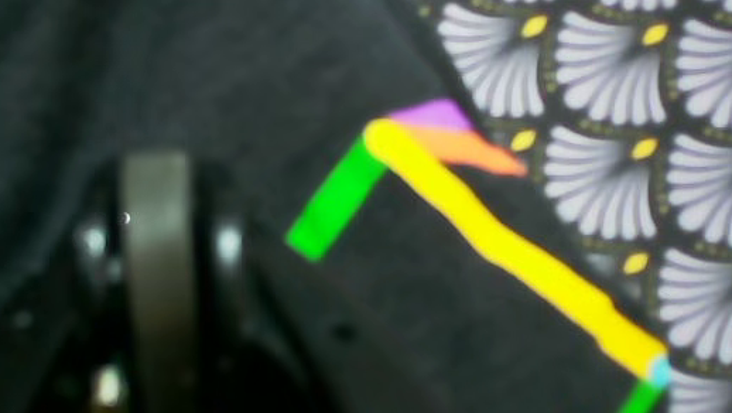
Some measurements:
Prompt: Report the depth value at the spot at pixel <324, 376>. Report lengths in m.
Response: Around 0.075 m.

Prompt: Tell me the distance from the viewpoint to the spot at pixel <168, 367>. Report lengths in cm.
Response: Around 9.4 cm.

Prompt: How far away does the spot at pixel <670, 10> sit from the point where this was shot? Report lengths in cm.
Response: Around 20.1 cm.

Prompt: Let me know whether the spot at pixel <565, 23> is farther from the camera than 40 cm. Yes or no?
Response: No.

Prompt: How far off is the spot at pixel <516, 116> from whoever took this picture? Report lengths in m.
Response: Around 0.192 m.

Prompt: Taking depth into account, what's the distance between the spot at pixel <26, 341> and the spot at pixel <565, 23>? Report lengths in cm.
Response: Around 15.3 cm.

